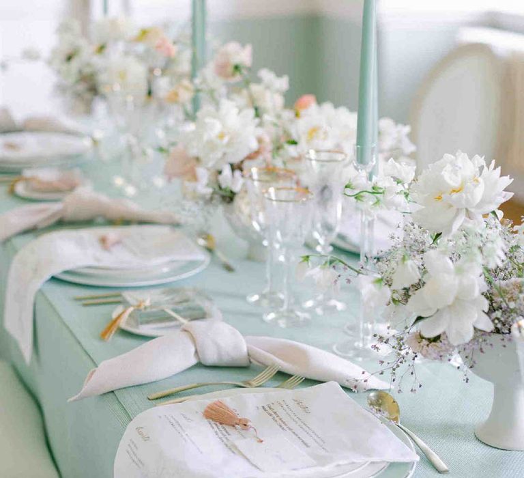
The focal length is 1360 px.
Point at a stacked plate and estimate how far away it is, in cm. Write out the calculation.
Position in the image: (149, 252)
Endpoints: (54, 276), (206, 251)
Size in pixels = √((206 - 54)² + (276 - 251)²) = 154 px
Real size ≈ 24.7 cm
Distance from the camera = focal length × real size / size in pixels = 1360 × 24.7 / 154 = 218.1 cm
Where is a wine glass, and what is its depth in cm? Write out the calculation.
Position in the image: (325, 214)
Endpoints: (325, 151), (325, 312)
Size in pixels = 312 - 151 = 161 px
Real size ≈ 23.9 cm
Distance from the camera = focal length × real size / size in pixels = 1360 × 23.9 / 161 = 201.9 cm
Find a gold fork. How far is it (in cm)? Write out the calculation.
Position in the image: (283, 384)
Endpoints: (155, 403), (303, 379)
Size in pixels = √((303 - 155)² + (403 - 379)²) = 150 px
Real size ≈ 19.1 cm
Distance from the camera = focal length × real size / size in pixels = 1360 × 19.1 / 150 = 173.2 cm
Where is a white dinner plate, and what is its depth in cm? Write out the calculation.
Position in the image: (138, 278)
Endpoints: (54, 276), (207, 266)
Size in pixels = √((207 - 54)² + (276 - 266)²) = 153 px
Real size ≈ 24.0 cm
Distance from the camera = focal length × real size / size in pixels = 1360 × 24.0 / 153 = 213.3 cm
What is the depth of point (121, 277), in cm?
213.4
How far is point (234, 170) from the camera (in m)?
2.201
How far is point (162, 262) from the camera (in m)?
2.180
